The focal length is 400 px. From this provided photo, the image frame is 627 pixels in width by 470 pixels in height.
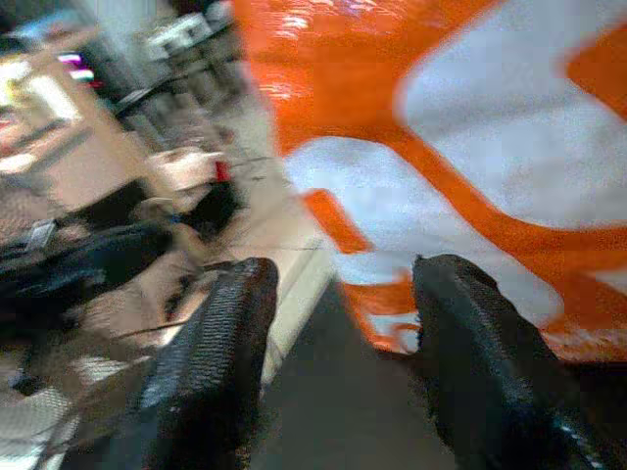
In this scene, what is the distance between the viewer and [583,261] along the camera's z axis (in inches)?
8.48

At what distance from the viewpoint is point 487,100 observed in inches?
7.02

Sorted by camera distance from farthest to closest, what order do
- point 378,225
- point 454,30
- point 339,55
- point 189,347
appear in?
1. point 378,225
2. point 339,55
3. point 454,30
4. point 189,347

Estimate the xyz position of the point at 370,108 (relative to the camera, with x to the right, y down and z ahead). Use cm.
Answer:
(3.2, -6.7, 21.4)

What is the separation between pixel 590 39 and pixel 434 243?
0.133m

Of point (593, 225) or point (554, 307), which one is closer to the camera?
point (593, 225)

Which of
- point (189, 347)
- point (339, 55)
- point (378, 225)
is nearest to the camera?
point (189, 347)

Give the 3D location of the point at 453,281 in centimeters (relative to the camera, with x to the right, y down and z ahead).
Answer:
(3.0, 1.0, 8.3)

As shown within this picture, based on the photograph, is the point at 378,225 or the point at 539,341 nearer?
the point at 539,341

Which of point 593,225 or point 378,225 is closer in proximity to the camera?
point 593,225

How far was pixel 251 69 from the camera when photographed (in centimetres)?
26.4

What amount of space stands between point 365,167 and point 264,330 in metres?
0.183

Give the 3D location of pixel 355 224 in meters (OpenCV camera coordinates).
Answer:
(0.032, -0.005, 0.288)

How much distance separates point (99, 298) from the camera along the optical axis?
244 millimetres

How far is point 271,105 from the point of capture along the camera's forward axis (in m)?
0.265

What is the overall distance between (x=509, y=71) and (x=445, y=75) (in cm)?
2.7

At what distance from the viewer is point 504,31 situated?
159 millimetres

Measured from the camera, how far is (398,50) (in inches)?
7.27

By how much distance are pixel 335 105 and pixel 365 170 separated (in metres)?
0.045

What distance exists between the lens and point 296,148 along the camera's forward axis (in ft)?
0.910

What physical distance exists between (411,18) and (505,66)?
45mm

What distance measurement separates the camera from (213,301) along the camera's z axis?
2.92 inches

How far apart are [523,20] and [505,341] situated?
0.145 m
